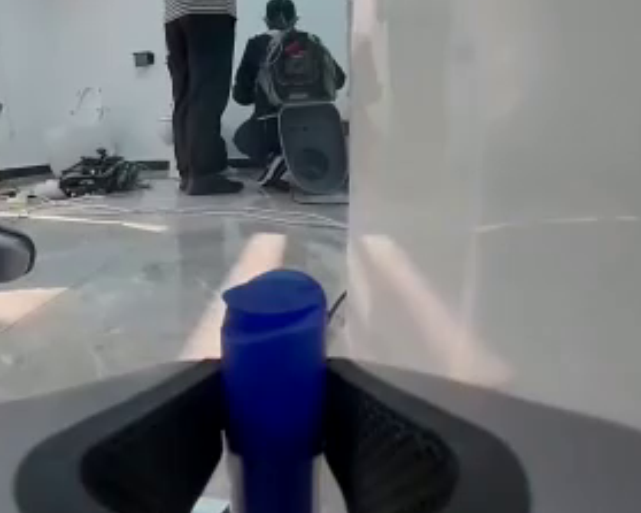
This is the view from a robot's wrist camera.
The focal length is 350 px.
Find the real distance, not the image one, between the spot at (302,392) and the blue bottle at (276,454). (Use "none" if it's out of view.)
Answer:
It's about 0.020m.
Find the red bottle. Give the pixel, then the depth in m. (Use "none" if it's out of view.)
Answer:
none
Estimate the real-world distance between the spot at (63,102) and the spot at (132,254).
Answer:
I'd say 3.085m.
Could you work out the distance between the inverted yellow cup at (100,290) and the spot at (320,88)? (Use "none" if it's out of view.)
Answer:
none
